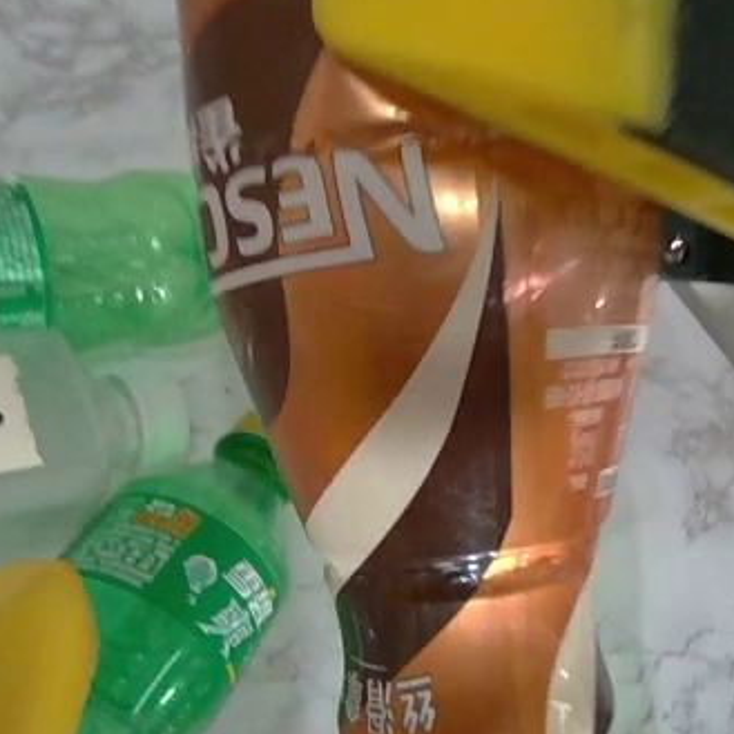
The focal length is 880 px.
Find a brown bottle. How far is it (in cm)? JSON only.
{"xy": [436, 288], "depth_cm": 9.3}
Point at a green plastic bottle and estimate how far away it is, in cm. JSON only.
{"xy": [184, 567], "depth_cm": 22.9}
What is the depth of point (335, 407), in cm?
9.8
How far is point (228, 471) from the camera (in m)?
0.275
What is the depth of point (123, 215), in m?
0.283
